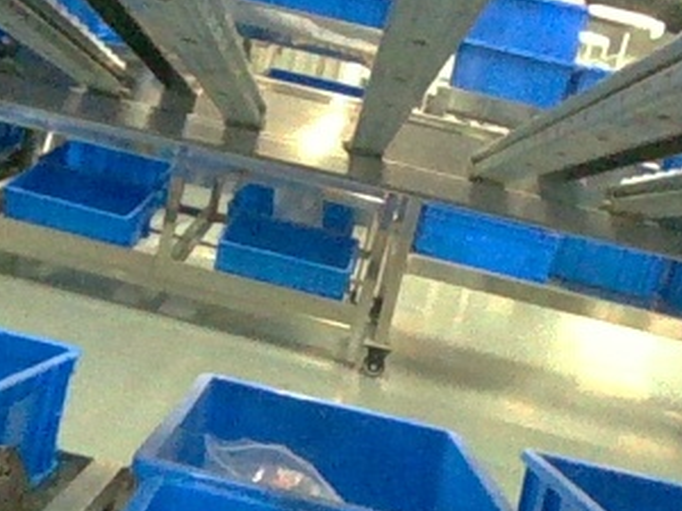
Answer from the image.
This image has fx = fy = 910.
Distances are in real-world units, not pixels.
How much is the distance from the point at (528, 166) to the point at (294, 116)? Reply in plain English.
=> ~0.317 m
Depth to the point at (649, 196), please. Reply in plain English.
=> About 0.962 m.
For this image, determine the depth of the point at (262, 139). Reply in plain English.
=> Approximately 1.117 m.
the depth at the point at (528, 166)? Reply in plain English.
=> Maybe 0.964 m.
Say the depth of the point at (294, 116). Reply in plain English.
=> 1.141 m.
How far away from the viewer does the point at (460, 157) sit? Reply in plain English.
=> Depth: 1.111 m.
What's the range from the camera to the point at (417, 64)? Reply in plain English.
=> Roughly 0.582 m from the viewpoint.
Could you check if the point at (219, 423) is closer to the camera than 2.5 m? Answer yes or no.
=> yes
